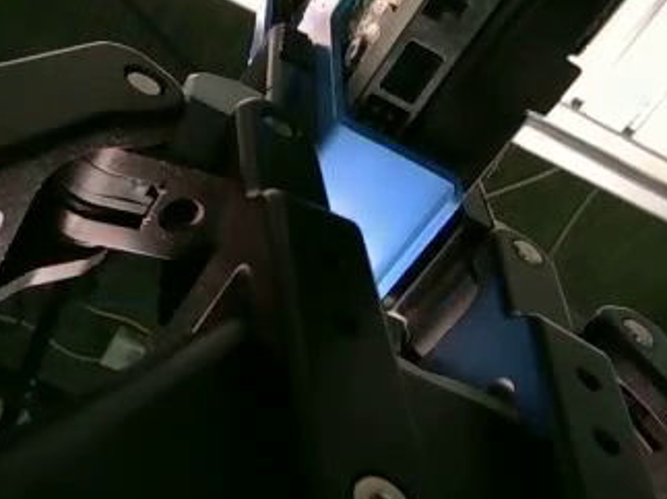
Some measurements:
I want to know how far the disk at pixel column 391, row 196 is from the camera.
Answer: 132 mm
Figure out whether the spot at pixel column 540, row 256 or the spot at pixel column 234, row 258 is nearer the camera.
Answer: The spot at pixel column 234, row 258
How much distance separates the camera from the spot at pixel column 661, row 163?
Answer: 518 mm
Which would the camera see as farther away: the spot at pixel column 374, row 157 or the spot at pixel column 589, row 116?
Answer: The spot at pixel column 589, row 116
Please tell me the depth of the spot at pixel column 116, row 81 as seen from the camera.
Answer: 104 mm
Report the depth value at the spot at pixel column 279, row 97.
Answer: 137 mm
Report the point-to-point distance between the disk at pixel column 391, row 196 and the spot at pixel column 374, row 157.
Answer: 8 mm
